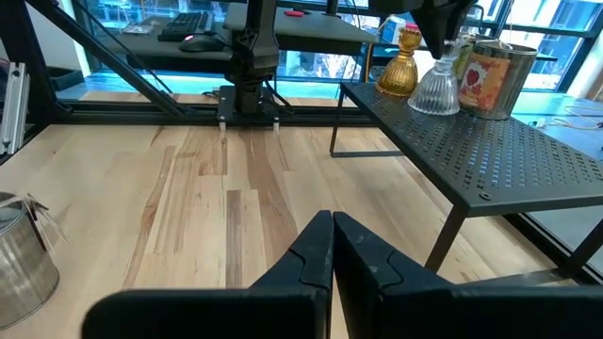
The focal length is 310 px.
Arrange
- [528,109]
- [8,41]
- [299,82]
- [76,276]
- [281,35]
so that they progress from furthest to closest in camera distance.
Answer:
[528,109]
[299,82]
[281,35]
[8,41]
[76,276]

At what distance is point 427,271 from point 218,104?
2.234 ft

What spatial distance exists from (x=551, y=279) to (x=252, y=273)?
35.6cm

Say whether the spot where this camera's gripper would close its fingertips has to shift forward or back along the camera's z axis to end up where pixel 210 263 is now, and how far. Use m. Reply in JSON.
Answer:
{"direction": "forward", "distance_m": 0.224}

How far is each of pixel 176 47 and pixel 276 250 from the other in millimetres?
761

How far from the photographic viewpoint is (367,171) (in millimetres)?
535

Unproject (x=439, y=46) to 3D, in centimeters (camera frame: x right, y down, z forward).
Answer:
(16.7, -15.8, 38.3)

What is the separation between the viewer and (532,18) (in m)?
3.43

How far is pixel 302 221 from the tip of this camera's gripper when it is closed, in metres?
0.30

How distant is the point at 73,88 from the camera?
9.922 feet

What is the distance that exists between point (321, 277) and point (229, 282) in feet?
0.93

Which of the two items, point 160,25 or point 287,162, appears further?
point 160,25

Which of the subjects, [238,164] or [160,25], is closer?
[238,164]

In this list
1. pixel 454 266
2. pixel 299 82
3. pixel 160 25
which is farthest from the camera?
pixel 299 82

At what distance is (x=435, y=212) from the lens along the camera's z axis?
1.491ft

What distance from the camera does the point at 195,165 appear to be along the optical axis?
49.3 centimetres

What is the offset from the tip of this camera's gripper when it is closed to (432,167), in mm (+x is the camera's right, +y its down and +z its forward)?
(107, -22, 177)

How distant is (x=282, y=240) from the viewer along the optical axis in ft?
1.23

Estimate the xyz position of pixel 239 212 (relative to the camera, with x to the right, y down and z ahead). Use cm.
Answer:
(-9.1, 5.5, 41.0)

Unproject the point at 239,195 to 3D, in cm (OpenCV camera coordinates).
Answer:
(-9.7, 3.5, 43.9)

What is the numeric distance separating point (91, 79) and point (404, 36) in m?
3.76

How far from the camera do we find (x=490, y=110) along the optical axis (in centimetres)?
41.2

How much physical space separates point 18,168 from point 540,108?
458.5cm

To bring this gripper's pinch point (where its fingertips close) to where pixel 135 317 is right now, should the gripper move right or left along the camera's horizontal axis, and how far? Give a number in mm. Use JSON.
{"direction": "left", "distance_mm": 30}

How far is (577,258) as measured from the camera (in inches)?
14.14

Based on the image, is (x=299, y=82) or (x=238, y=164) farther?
(x=299, y=82)

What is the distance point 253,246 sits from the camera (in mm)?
361
